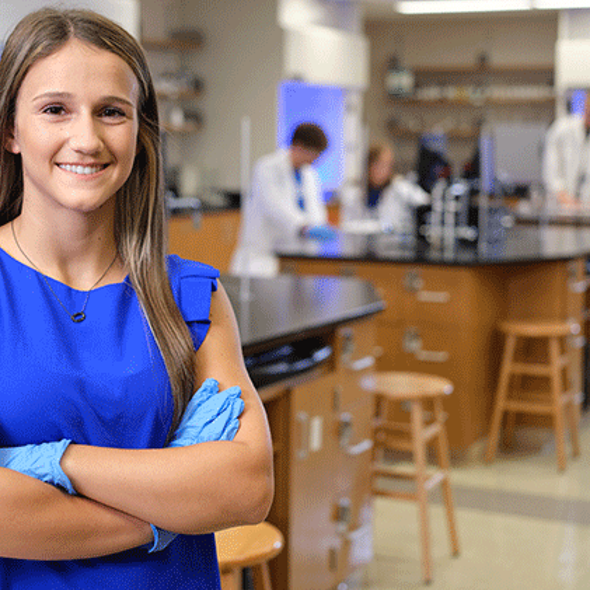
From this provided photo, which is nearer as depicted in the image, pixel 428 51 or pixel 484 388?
pixel 484 388

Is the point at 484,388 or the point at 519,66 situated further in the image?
the point at 519,66

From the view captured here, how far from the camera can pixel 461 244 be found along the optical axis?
230 inches

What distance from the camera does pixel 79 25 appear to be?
4.34 ft

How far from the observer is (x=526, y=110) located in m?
11.7

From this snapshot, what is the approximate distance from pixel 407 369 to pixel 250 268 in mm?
1098

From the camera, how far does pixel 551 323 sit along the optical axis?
17.7 feet

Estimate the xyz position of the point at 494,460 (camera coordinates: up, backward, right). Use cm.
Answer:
(-81, -538, 98)

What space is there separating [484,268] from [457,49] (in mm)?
7187

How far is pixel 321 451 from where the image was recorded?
11.1 feet

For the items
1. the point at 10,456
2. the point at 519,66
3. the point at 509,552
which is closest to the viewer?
the point at 10,456

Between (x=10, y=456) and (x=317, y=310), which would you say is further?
(x=317, y=310)

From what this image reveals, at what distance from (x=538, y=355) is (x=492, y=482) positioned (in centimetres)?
86

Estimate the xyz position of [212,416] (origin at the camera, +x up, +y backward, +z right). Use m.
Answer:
(-0.15, -1.38, -0.10)

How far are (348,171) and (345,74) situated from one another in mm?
1081

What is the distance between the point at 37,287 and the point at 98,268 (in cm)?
9

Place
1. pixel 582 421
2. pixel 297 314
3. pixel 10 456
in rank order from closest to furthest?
pixel 10 456 < pixel 297 314 < pixel 582 421

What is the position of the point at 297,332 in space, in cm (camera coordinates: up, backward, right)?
(-11, -305, 1)

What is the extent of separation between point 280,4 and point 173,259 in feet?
26.7

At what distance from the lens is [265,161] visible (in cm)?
610

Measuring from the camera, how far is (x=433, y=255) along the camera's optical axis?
530 centimetres

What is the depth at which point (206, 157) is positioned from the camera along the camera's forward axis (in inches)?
378

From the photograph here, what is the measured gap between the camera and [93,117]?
4.34 ft
